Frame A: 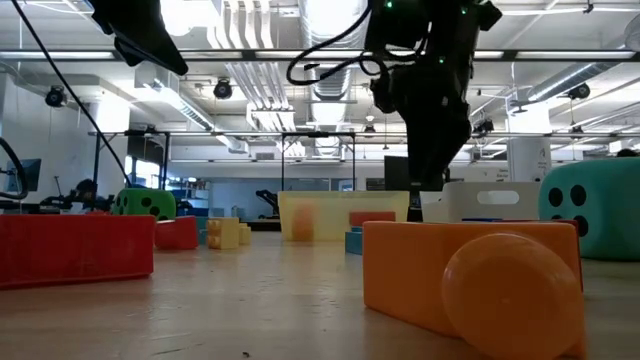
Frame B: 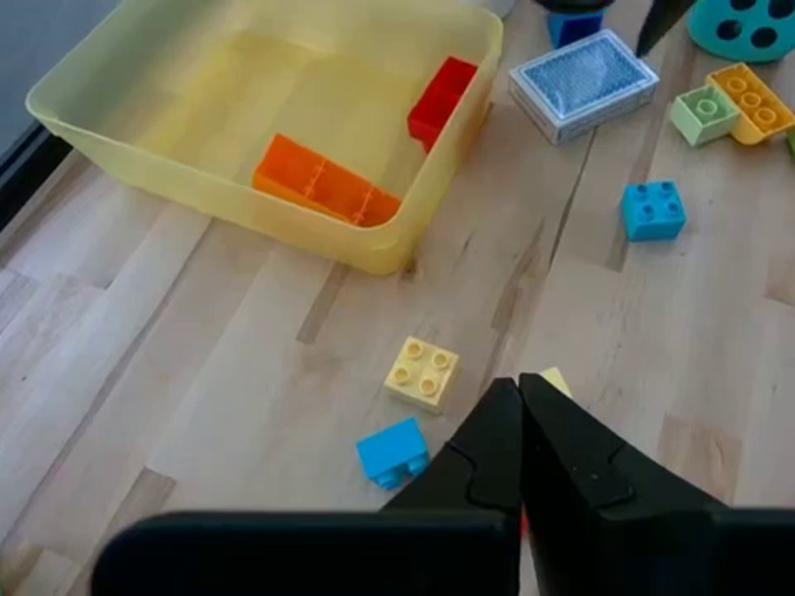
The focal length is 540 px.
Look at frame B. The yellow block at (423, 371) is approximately 3.2 centimeters in width.
